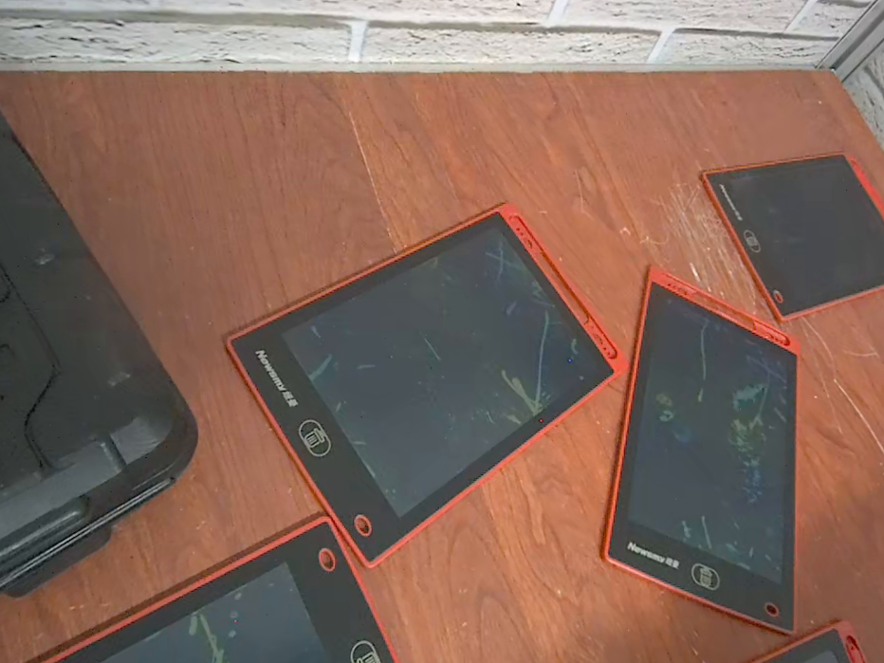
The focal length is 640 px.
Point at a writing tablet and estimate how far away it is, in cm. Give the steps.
Location: (428, 364)
Edges: (294, 456), (555, 267)
Size in the image = √((555 − 294)² + (456 − 267)²) = 322 px
Physical size ≈ 21.7 cm
Distance from the camera = focal length × physical size / size in the image = 640 × 21.7 / 322 = 43.1 cm
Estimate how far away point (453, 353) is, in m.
0.41
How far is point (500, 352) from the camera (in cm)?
42.0
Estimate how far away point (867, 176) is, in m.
0.68
